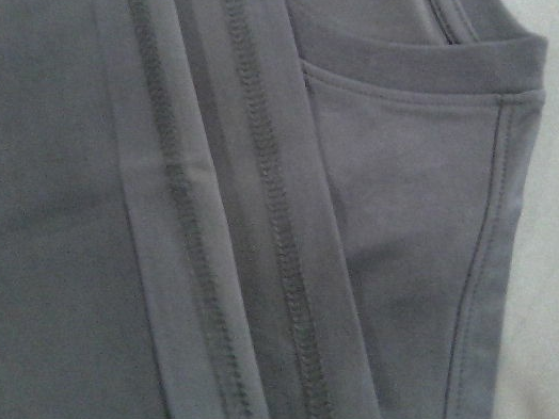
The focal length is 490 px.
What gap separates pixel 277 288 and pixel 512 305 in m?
0.077

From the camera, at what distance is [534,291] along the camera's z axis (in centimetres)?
16.0

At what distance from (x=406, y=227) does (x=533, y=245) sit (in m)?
0.043

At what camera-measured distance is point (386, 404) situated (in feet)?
0.511

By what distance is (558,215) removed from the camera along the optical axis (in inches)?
6.41

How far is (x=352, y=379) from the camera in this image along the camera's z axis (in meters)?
0.155

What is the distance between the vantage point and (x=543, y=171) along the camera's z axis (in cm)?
16.4

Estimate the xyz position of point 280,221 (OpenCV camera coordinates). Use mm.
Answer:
(0, 4, 161)

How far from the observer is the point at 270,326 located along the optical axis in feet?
0.517

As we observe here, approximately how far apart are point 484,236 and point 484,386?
48 millimetres

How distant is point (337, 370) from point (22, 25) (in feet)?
0.509

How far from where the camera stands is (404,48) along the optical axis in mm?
167

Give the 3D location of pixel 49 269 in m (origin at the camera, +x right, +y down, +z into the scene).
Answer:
(-0.073, 0.019, 0.160)

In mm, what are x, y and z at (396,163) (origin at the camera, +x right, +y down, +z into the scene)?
(39, -15, 164)

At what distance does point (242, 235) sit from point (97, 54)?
0.259 ft

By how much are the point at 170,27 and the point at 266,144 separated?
5.3 centimetres

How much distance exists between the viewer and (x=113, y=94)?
166mm

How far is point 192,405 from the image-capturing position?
155mm
